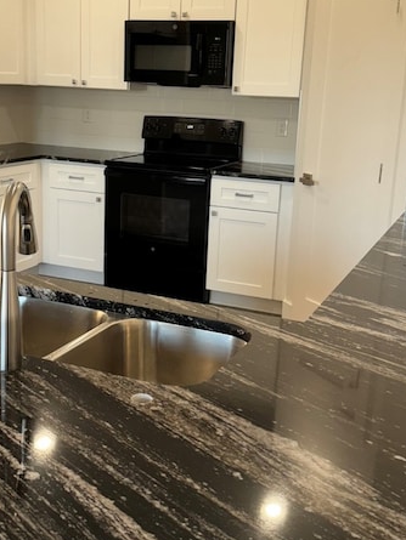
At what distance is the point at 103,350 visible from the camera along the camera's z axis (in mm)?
1608

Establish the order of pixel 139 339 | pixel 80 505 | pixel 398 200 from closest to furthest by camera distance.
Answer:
pixel 80 505 < pixel 139 339 < pixel 398 200

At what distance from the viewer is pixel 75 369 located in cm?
121

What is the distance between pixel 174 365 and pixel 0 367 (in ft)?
1.65

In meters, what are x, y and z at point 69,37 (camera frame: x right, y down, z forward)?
(-0.87, -1.53, 4.31)

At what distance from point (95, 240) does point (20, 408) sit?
3268 mm

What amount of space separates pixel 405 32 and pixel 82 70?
224 centimetres

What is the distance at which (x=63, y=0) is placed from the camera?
4.26m

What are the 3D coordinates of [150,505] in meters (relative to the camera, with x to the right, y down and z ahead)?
(-0.06, 0.28, 0.82)

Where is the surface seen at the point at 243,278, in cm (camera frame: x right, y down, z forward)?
(23, 5, 397)

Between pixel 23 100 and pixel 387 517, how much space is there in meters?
4.59

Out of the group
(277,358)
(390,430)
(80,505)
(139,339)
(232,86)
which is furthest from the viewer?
(232,86)

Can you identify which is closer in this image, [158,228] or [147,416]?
[147,416]

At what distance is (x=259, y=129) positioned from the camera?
4.32 m

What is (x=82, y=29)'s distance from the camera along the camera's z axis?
4269 millimetres

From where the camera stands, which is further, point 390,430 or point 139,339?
point 139,339

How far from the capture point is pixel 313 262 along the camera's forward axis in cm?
362

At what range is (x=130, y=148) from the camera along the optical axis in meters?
4.68

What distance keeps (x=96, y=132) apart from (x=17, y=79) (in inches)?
26.7

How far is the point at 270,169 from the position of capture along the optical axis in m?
4.14

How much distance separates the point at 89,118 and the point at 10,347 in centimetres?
383

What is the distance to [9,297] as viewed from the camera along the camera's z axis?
3.84ft

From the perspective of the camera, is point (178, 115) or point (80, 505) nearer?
point (80, 505)
